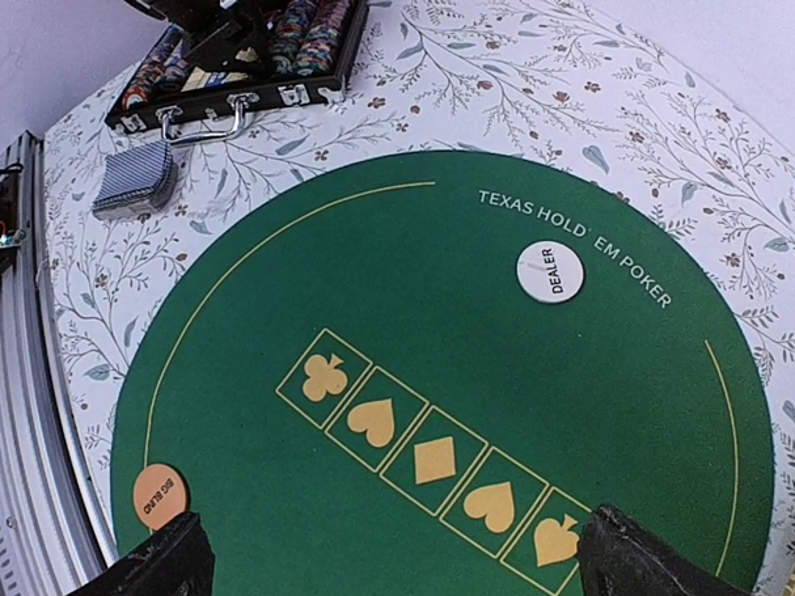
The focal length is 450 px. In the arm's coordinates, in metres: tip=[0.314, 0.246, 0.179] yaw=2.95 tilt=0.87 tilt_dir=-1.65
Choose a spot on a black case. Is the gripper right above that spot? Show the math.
Black case: at (292, 91)
Going straight down, the gripper lands at: (433, 515)
Error right in the image ≈ -0.110 m
Error up in the image ≈ 0.360 m
Image right, in the arm's axes = (cos(yaw), sin(yaw)) = (cos(2.95), sin(2.95)) = (-0.982, 0.190)
Image up, in the arm's axes = (-sin(yaw), cos(yaw)) = (-0.190, -0.982)
Move = error right * image right + error up * image up = -0.110 * (-0.982, 0.190) + 0.360 * (-0.190, -0.982) = (0.040, -0.374) m
Target = tip + move = (0.314, 0.246) + (0.040, -0.374) = (0.354, -0.128) m
Distance to move = sqrt(0.040^2 + (-0.374)^2) = 0.376 m
Lined up (within 0.02 m)? 0.376 >= 0.02, so no
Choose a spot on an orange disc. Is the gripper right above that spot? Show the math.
Orange disc: at (159, 485)
Going straight down, the gripper lands at: (433, 515)
Error right in the image ≈ -0.192 m
Error up in the image ≈ 0.013 m
Image right, in the arm's axes = (cos(yaw), sin(yaw)) = (cos(2.95), sin(2.95)) = (-0.982, 0.190)
Image up, in the arm's axes = (-sin(yaw), cos(yaw)) = (-0.190, -0.982)
Move = error right * image right + error up * image up = -0.192 * (-0.982, 0.190) + 0.013 * (-0.190, -0.982) = (0.186, -0.049) m
Target = tip + move = (0.314, 0.246) + (0.186, -0.049) = (0.500, 0.197) m
Distance to move = sqrt(0.186^2 + (-0.049)^2) = 0.192 m
Lined up (within 0.02 m)? 0.192 >= 0.02, so no
